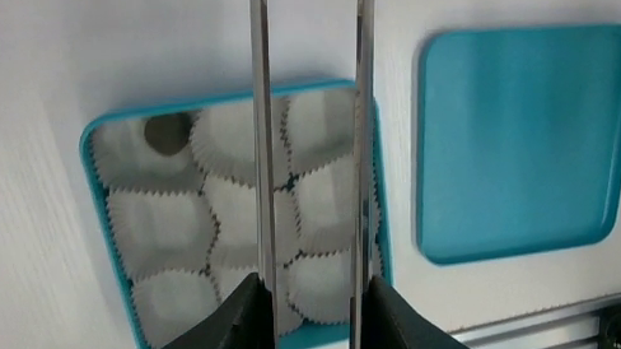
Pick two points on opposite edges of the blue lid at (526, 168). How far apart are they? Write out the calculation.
True size: about 18.9 cm
Edge pixels: (526, 27), (526, 254)
Size in the image = 254 - 27 = 227 px
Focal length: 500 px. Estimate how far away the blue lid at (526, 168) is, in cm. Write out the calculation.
Distance = focal length * true size / size in the image = 500 * 18.9 / 227 = 41.6 cm
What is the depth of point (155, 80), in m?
0.334
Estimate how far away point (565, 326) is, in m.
0.484
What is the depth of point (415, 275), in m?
0.428
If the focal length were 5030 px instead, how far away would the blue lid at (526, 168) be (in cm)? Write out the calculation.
Distance = focal length * true size / size in the image = 5030 * 18.9 / 227 = 418.8 cm
